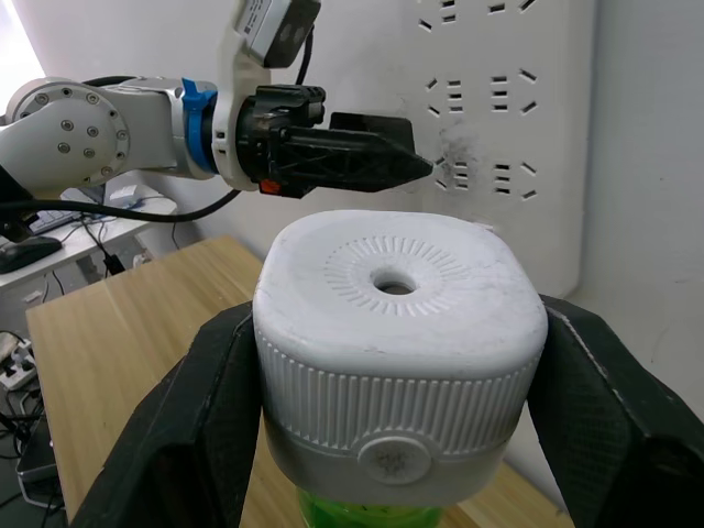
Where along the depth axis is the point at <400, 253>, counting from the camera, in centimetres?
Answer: The camera is 9.7cm from the point at <400, 253>.
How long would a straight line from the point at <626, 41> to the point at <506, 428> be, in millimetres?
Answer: I get 188mm.
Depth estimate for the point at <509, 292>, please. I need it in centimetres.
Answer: Roughly 8.2cm from the viewpoint.
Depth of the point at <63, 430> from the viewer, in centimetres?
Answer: 39.0cm.
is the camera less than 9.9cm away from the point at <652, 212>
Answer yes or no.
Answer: No
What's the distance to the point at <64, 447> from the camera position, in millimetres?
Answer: Roughly 375mm.
